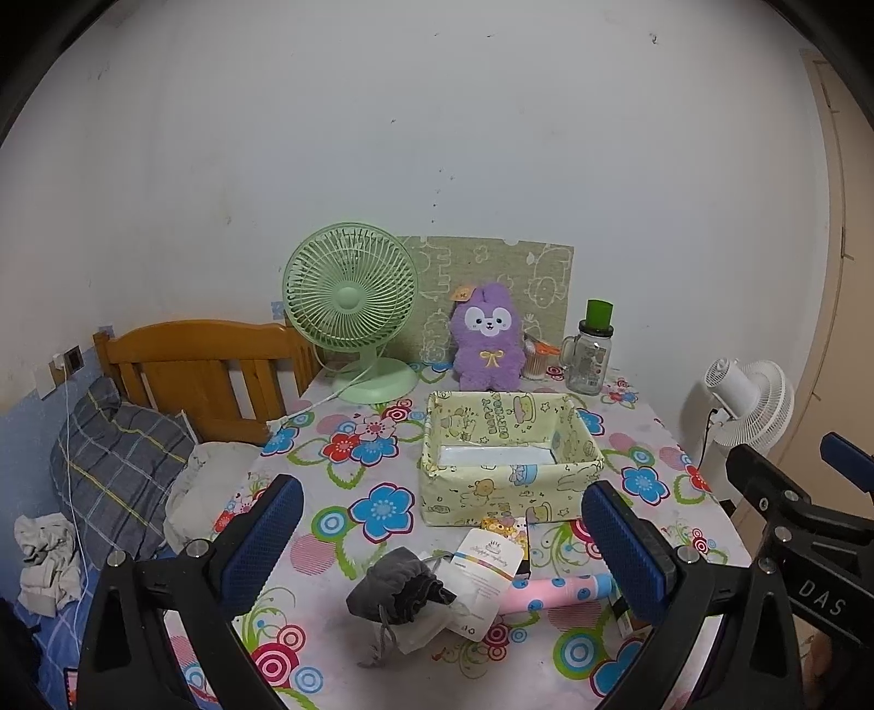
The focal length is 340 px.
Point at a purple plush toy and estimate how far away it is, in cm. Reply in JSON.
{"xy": [490, 358], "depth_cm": 63.1}
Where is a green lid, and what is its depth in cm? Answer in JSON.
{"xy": [599, 312], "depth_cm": 58.4}
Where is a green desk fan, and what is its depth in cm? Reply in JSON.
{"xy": [350, 284], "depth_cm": 47.5}
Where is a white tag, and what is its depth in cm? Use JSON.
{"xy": [484, 565], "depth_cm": 29.0}
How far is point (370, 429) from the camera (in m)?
0.550
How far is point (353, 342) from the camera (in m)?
0.545
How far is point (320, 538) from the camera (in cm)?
34.9
